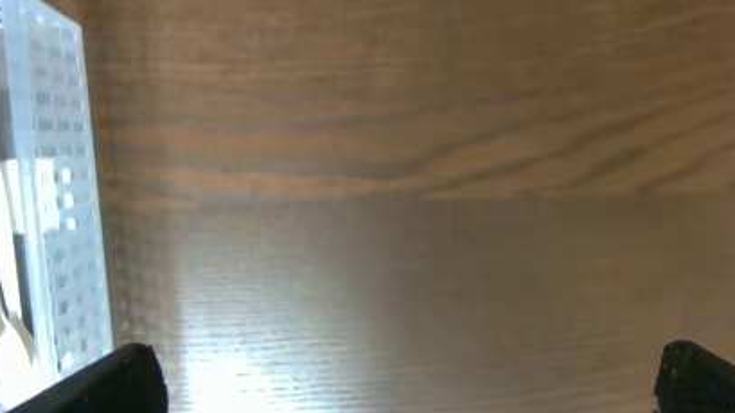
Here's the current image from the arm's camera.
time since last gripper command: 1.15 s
i need the depth for the spot at pixel (137, 94)
I need it in cm. Leave out the unit.
36.4
The white basket at (44, 126) is how far from the camera (cm)? Leave out the unit.
29.7
Please tell me the depth of the spot at pixel (570, 194) as seen from the camera. I need it in cm. Leave out the unit.
37.5
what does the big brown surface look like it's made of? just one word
wood
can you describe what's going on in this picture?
a brown surface with visible wood grain fills most of the view, with light glaring off its lower part. along the left edge there's part of a pale plastic-looking container with small square holes, holding something white. two black gripper tips poke in at the bottom corners.
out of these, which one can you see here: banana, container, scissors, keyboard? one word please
container
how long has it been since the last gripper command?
1.15 seconds
